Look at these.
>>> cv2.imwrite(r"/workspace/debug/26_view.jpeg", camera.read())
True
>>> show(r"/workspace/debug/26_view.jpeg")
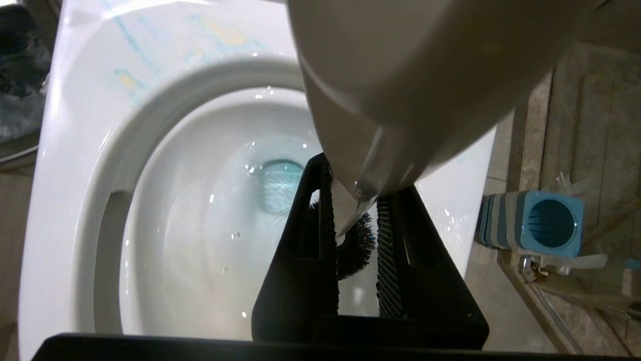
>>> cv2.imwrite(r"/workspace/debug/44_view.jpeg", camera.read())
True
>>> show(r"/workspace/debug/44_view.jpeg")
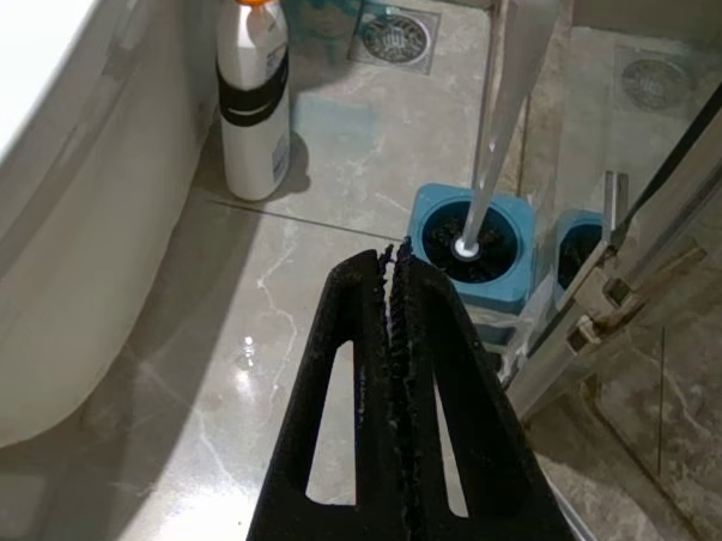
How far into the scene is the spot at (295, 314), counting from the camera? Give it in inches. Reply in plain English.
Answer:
Somewhere near 31 inches.
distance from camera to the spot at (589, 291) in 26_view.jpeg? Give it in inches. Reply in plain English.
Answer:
It's about 20 inches away.
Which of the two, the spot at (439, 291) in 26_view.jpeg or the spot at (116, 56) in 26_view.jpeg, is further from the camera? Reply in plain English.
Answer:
My answer is the spot at (116, 56) in 26_view.jpeg.
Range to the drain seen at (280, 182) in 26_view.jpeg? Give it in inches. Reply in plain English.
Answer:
Maybe 19 inches.
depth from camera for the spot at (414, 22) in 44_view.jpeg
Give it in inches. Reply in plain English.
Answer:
About 39 inches from the camera.
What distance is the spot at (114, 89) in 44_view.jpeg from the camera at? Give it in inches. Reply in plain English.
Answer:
The depth is 19 inches.
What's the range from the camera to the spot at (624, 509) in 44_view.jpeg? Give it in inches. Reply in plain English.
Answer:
Estimated at 27 inches.
